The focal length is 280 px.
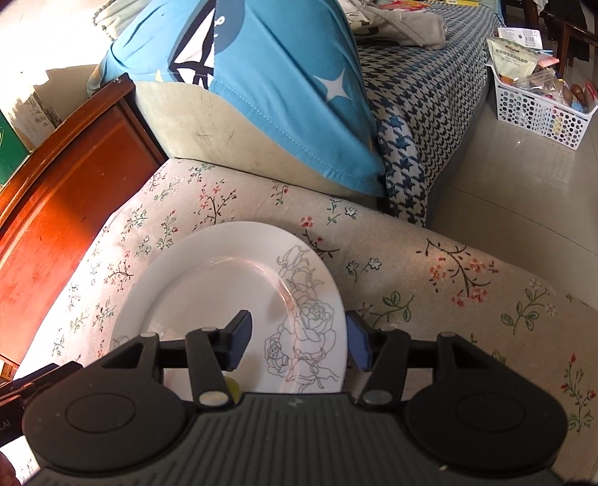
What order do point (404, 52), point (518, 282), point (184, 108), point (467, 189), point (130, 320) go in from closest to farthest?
point (518, 282) < point (130, 320) < point (184, 108) < point (404, 52) < point (467, 189)

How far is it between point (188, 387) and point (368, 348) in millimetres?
128

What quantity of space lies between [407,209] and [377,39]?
286 millimetres

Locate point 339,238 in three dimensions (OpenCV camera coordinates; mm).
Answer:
(32, -9, 198)

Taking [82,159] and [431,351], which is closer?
[431,351]

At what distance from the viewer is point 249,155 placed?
25.3cm

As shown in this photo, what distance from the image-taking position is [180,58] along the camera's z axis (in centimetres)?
18.1

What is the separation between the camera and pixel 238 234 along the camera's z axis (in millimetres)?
218

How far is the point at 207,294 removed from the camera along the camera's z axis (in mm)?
209

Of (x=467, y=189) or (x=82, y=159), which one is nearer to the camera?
(x=82, y=159)

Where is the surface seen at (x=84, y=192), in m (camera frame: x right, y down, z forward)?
(-0.293, -0.083, 0.302)

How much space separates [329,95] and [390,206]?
5.51 inches

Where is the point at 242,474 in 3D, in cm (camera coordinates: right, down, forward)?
(-0.9, 3.8, 3.5)

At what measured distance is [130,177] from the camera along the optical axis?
35.3 cm

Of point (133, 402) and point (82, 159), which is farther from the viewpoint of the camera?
point (82, 159)

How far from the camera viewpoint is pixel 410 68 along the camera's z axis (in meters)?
0.292

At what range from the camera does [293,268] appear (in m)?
0.185

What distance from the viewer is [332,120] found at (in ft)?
0.564

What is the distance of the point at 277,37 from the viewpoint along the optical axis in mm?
130

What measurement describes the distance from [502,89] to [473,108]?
0.949 ft

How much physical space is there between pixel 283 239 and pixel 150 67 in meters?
0.232

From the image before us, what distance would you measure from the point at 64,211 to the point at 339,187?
1.183 ft

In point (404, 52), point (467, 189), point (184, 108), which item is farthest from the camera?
point (467, 189)
